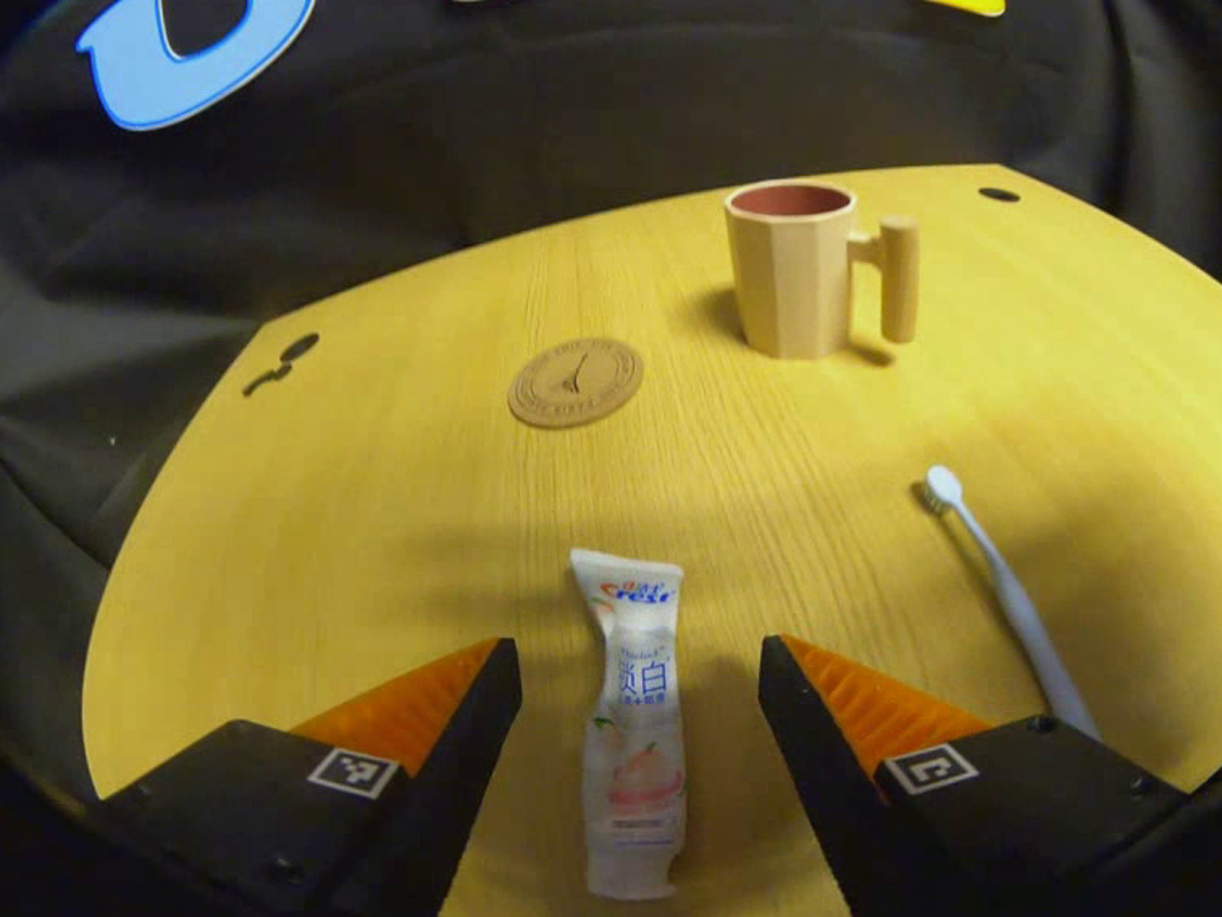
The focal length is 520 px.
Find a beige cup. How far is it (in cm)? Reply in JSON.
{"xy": [798, 265], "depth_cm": 25.3}
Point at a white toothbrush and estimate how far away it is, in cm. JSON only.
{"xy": [1009, 591], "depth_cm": 16.3}
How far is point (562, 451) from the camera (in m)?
0.292
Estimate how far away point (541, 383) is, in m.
0.344
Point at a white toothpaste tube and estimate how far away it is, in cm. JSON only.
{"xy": [633, 730], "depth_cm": 14.7}
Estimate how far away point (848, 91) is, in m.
0.430
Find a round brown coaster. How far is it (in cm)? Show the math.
Location: (575, 385)
Opposite edges: (509, 405), (643, 361)
Size in pixels = √((643 − 509)² + (405 − 361)²) = 141 px
Real size ≈ 9.5 cm
Distance = focal length × real size / size in pixels = 520 × 9.5 / 141 = 35.0 cm
